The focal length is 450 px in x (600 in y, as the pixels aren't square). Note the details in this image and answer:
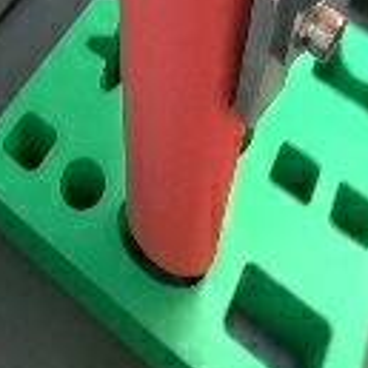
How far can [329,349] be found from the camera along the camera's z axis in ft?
0.81

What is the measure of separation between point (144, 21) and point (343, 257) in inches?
7.28

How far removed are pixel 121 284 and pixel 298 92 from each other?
157 mm

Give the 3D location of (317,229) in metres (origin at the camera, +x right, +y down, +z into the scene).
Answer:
(0.079, 0.020, 0.274)

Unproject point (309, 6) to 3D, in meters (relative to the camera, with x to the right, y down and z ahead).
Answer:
(0.031, -0.033, 0.111)

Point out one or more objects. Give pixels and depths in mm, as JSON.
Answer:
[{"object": "peg", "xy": [181, 92], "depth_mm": 143}, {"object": "green block", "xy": [29, 178], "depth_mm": 259}]

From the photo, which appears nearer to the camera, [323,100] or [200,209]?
[200,209]

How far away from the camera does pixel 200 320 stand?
24.4 centimetres

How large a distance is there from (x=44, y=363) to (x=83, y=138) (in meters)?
0.10

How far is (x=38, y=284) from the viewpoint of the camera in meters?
0.29

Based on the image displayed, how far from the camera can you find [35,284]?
28.7cm

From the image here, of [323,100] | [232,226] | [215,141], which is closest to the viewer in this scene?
[215,141]

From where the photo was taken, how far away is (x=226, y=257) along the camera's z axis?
0.26 metres

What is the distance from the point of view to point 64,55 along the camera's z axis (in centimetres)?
29.6

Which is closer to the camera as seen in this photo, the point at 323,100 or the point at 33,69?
the point at 323,100

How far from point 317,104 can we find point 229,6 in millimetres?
204

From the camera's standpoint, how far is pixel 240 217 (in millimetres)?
269

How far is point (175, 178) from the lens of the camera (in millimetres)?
172
